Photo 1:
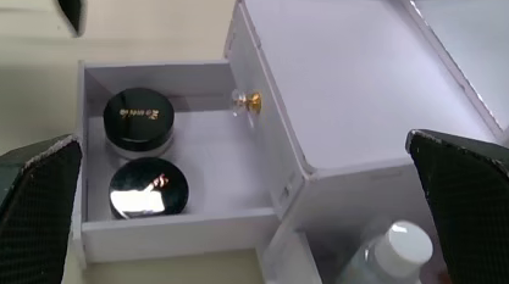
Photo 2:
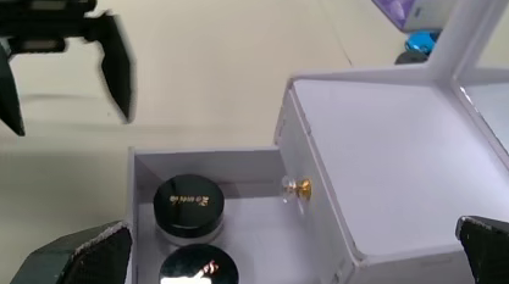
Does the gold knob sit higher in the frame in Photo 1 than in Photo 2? yes
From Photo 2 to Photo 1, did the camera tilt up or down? down
